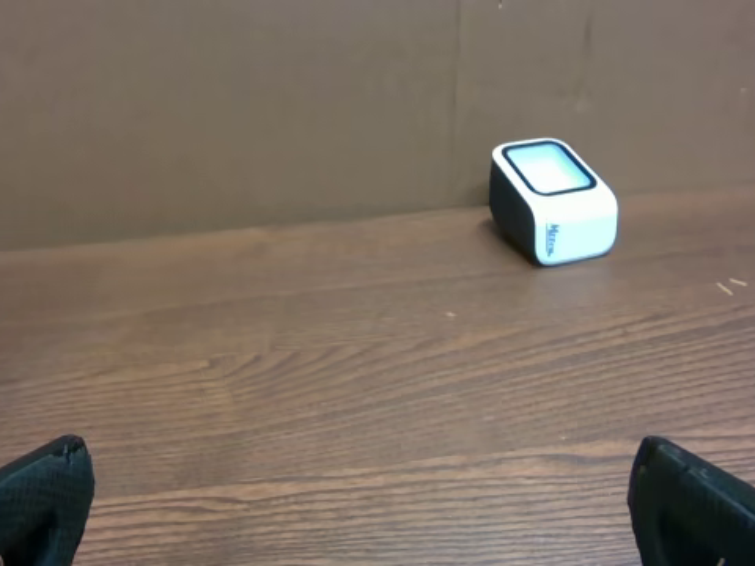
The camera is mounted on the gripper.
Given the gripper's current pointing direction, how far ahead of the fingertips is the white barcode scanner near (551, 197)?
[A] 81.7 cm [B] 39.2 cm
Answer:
[B]
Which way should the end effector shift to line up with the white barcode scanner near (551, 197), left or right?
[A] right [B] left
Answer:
[A]
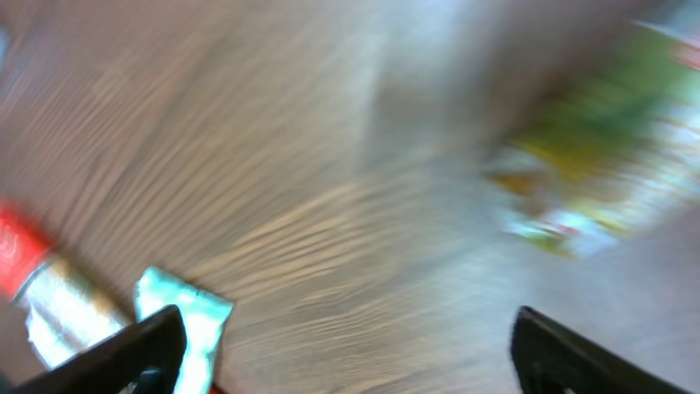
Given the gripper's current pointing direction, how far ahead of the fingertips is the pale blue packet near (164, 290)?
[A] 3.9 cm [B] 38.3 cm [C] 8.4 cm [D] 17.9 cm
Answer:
[D]
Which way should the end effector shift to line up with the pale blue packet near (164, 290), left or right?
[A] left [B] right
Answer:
[A]
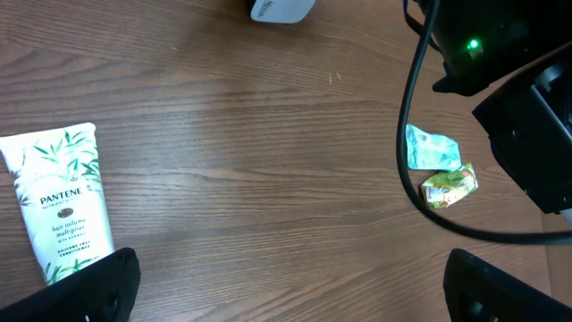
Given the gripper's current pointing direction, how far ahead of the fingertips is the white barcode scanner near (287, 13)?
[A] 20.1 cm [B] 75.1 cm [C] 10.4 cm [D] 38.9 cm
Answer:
[D]
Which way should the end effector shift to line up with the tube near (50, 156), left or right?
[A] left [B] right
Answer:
[A]
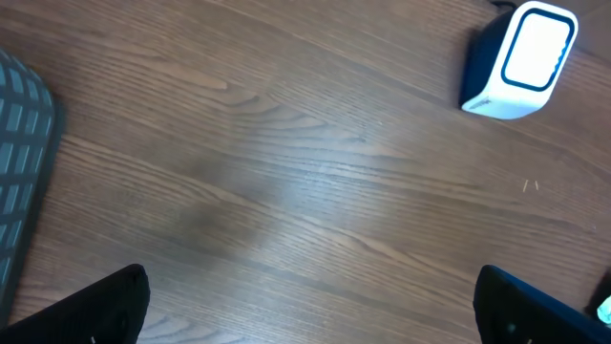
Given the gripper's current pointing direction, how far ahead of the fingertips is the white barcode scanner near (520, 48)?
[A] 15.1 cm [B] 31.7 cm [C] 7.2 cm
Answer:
[B]
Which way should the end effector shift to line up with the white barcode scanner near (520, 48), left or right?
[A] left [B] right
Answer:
[B]
